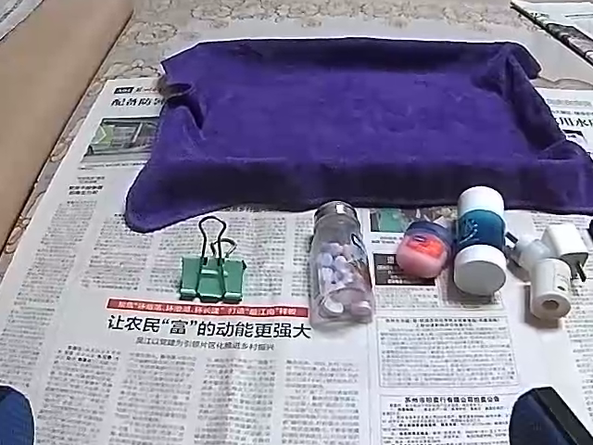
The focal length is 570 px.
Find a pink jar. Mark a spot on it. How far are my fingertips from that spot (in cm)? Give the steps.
Where the fingertips would meet: pixel (271, 378), depth ≈ 13.1 cm
Pink jar: pixel (422, 248), depth ≈ 37.2 cm
Forward = object depth - fingertip depth = 37.2 - 13.1 = 24.1 cm
Right of the fingertips ≈ 10.1 cm
Down from the fingertips ≈ -2.2 cm
Straight-line distance = √(forward² + right² + down²) = √(24.1² + 10.1² + (-2.2)²) = 26.2 cm
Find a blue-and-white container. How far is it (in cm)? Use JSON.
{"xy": [478, 253], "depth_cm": 34.7}
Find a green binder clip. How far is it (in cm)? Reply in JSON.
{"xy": [214, 269], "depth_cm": 38.7}
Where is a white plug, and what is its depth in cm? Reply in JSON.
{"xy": [563, 246], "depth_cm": 36.0}
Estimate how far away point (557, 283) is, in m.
0.333
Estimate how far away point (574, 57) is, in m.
0.615
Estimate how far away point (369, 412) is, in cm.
30.9
